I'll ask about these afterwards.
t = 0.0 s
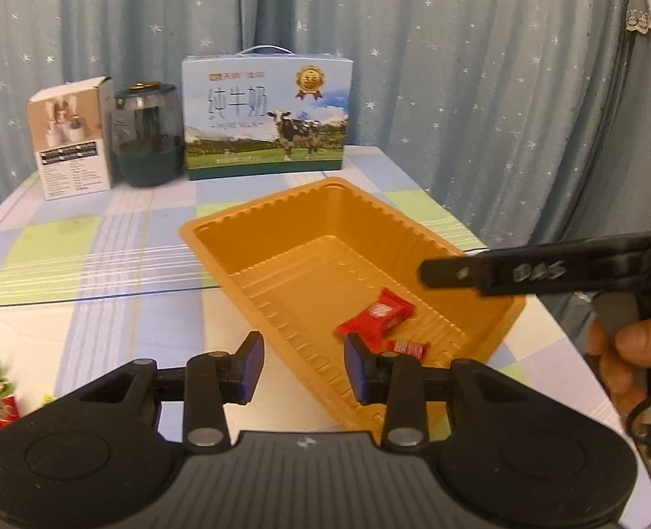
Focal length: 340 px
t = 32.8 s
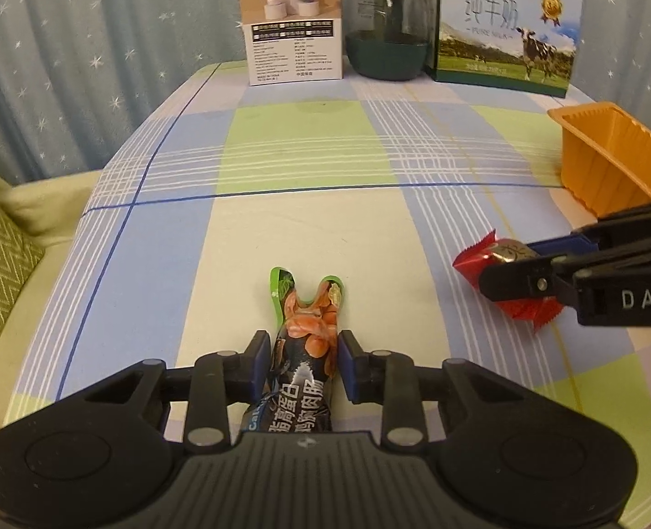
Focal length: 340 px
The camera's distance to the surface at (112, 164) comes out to 0.30 m.
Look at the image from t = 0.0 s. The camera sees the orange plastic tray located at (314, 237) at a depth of 0.42 m.
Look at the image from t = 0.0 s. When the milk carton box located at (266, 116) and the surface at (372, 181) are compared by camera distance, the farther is the surface at (372, 181).
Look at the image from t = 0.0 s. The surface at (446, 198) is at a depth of 1.10 m.
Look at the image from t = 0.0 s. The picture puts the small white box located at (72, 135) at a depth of 0.40 m.
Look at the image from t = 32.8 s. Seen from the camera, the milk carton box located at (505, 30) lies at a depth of 0.37 m.
